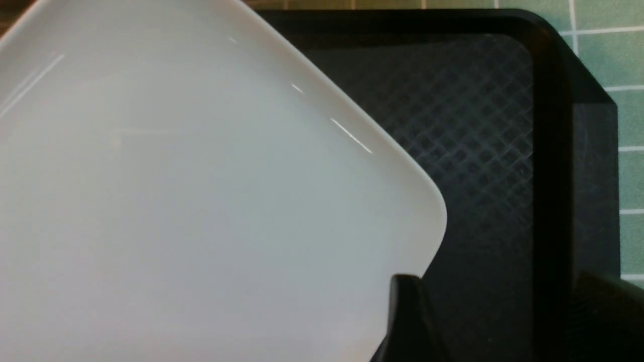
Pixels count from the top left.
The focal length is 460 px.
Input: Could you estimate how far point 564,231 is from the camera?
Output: approx. 26.2 centimeters
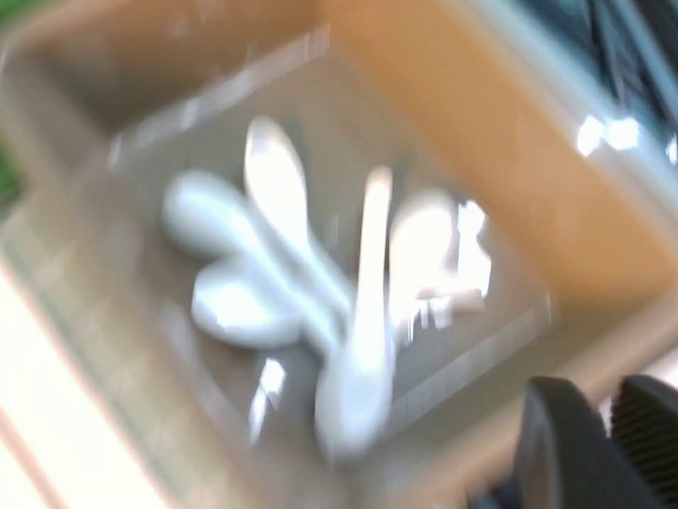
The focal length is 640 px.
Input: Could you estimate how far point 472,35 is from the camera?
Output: approx. 31.0 centimeters
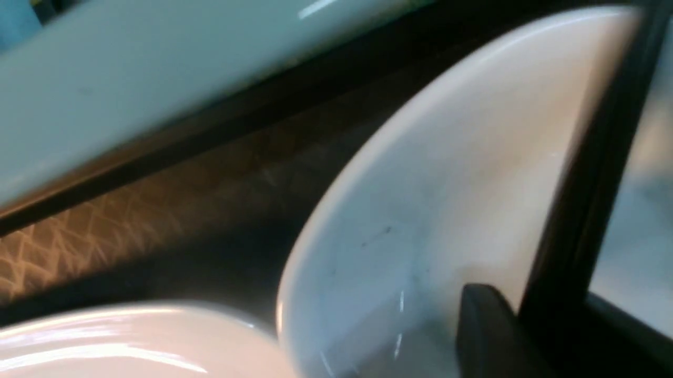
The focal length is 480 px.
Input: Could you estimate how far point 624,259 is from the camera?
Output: approx. 12.9 centimeters
